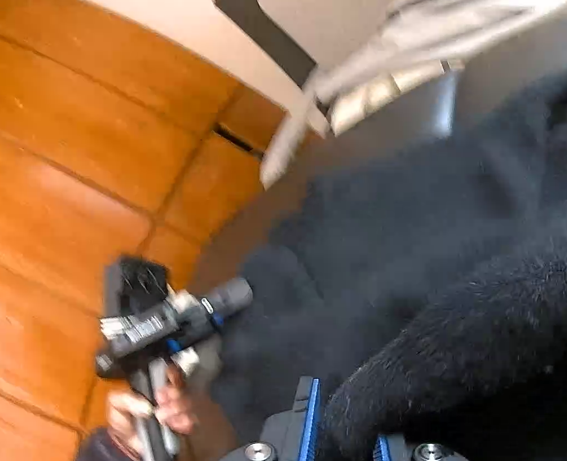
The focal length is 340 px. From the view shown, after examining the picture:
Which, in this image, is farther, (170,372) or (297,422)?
(170,372)

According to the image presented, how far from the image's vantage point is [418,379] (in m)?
0.074

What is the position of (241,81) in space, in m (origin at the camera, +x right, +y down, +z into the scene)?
(-0.217, -0.704, 1.484)

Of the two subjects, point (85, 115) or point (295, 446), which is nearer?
point (295, 446)

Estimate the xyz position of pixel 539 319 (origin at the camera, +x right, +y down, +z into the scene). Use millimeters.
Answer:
(60, 19, 61)

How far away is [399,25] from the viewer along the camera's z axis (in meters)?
0.608

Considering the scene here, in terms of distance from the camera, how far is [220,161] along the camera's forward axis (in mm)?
1314

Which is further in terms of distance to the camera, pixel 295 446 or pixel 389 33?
pixel 389 33

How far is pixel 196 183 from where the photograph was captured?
1250mm

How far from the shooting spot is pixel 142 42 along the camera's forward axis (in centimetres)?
127.6

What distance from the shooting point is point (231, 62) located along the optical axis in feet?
4.671

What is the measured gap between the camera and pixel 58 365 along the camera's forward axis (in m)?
0.862

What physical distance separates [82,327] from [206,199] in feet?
2.071

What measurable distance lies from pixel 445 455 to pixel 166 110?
142.4 cm

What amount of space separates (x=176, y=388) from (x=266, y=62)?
4.634 ft

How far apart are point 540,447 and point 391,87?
674 millimetres

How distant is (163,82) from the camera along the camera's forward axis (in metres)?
1.288
